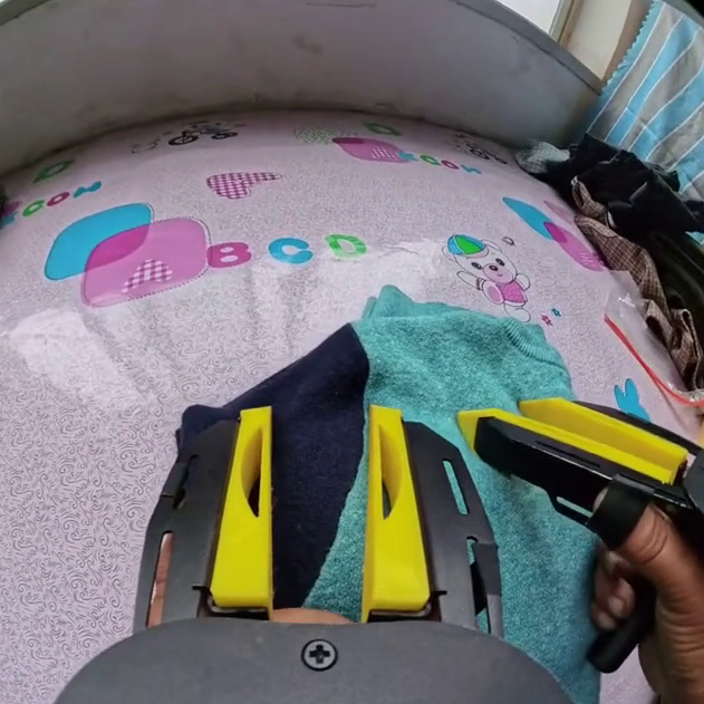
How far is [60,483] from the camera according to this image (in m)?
0.15

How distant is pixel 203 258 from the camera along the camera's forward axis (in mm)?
307

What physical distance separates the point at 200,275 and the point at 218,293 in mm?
36

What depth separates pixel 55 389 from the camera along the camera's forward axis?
0.19 meters

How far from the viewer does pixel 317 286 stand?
311 mm

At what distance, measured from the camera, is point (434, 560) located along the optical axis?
64 mm

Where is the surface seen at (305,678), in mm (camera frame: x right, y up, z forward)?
(-6, -54, 33)

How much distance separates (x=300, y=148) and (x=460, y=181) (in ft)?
1.04

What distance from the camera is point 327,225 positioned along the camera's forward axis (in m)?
0.38

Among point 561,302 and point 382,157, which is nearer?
point 561,302

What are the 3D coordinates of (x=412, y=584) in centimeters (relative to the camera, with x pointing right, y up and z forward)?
(1.6, -5.2, 5.9)

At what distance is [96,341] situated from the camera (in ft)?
0.74

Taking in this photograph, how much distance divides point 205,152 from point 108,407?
509 mm

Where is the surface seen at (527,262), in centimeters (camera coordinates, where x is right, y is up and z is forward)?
(27.4, 14.8, 45.4)

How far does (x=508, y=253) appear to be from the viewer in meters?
0.45

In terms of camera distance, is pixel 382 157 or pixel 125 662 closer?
pixel 125 662

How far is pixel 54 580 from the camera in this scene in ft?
0.36

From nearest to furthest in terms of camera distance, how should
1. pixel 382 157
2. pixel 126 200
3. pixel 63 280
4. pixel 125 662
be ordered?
1. pixel 125 662
2. pixel 63 280
3. pixel 126 200
4. pixel 382 157

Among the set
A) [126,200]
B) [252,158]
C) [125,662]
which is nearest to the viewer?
[125,662]

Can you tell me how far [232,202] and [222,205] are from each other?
0.050ft

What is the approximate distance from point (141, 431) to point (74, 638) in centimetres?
16.5

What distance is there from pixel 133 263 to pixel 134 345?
12.0 cm

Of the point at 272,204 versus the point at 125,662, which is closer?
the point at 125,662
